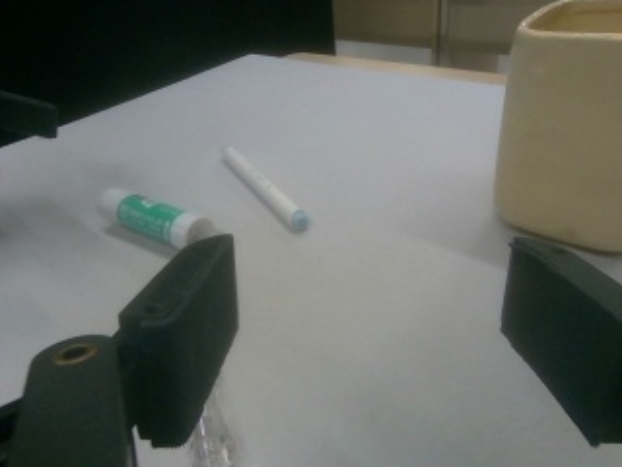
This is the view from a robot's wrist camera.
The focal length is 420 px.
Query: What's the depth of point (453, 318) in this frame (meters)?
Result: Maybe 0.203 meters.
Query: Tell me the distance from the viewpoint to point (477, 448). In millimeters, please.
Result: Maybe 153 millimeters.
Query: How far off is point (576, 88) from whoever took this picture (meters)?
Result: It's 0.182 meters away.
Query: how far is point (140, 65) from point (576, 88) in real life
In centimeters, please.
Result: Around 92.6 centimeters.
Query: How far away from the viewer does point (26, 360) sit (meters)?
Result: I'd say 0.223 meters.
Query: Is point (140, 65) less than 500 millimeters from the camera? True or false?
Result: False.
